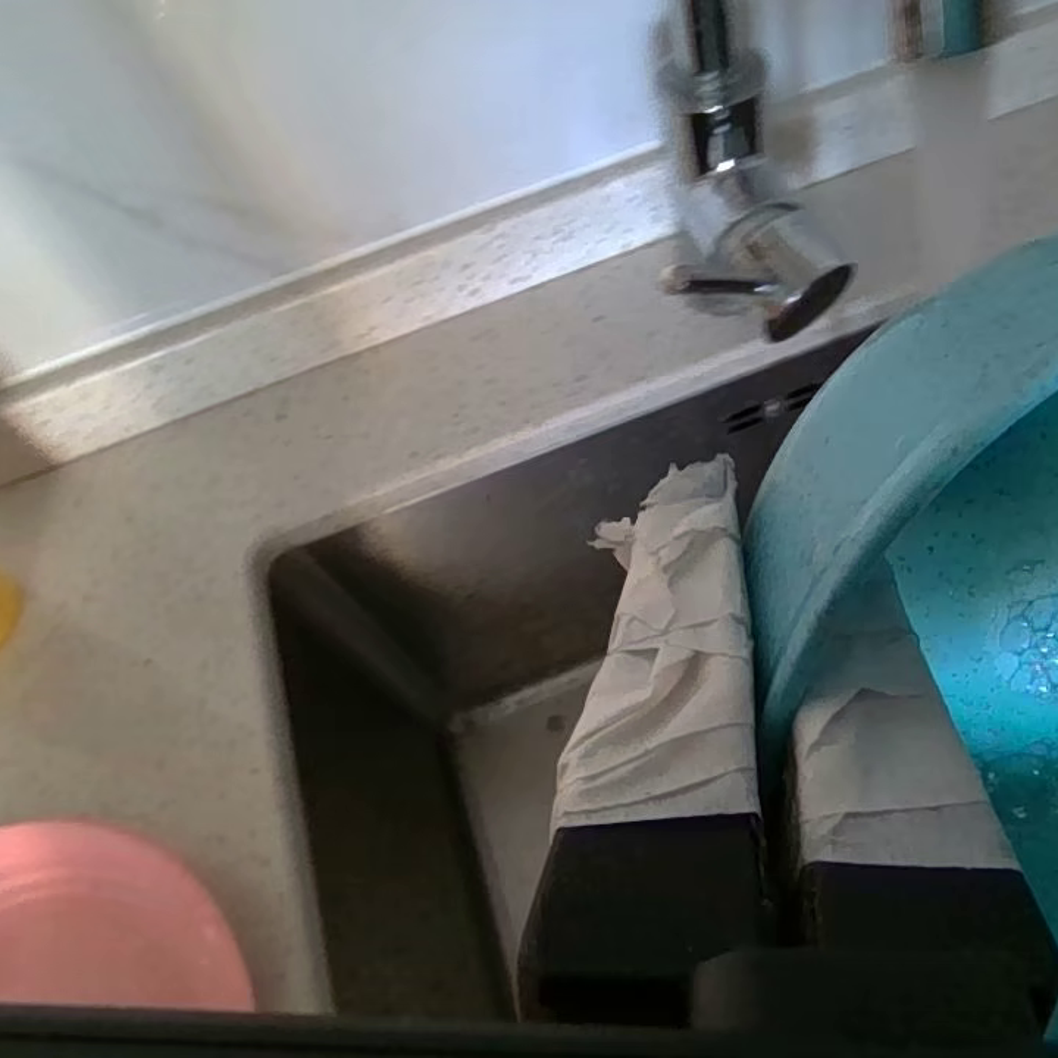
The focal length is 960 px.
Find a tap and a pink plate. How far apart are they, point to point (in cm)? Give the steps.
Tap: at (773, 269), depth ≈ 36.6 cm
Pink plate: at (49, 913), depth ≈ 34.1 cm
Gap in the image plane ≈ 35.7 cm
Depth gap = 36.6 − 34.1 = 2.5 cm
Distance = √(gap in the image plane² + depth gap²) = √(35.7² + 2.5²) = 35.8 cm
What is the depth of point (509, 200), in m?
0.45
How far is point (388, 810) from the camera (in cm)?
44.7
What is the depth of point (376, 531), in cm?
44.3
